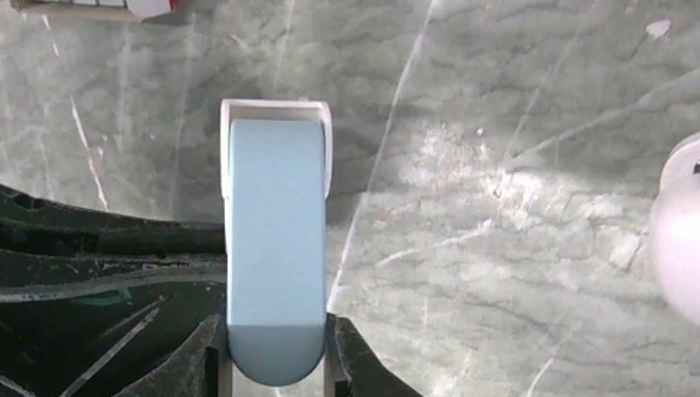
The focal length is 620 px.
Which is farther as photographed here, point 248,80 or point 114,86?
point 114,86

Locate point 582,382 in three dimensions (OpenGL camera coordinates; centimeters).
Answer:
(7.3, -5.8, -19.5)

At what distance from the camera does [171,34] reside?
211mm

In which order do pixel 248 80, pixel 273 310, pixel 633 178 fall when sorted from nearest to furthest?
pixel 273 310 < pixel 633 178 < pixel 248 80

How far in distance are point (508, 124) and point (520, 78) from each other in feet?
0.041

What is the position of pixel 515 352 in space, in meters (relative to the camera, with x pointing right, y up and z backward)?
(0.054, -0.050, -0.202)

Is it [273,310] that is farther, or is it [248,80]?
[248,80]

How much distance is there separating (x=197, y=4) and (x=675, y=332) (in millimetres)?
172

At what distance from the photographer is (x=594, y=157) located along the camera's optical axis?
162 millimetres

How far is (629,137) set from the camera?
0.155m

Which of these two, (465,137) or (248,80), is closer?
(465,137)

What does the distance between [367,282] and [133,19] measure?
119 mm

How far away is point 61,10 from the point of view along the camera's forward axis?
21.8 cm

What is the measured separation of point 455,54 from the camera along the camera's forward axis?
167 mm

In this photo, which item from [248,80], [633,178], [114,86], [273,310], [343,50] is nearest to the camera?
[273,310]

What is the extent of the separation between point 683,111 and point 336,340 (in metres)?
0.096

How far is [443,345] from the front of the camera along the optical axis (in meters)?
0.216

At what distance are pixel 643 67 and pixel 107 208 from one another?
224 mm

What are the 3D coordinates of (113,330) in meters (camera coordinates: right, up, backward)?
(-0.070, -0.039, -0.176)

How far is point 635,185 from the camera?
0.160 metres

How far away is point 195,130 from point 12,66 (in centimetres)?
10.2

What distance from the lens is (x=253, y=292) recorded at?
0.419ft

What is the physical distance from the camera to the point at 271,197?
126 millimetres
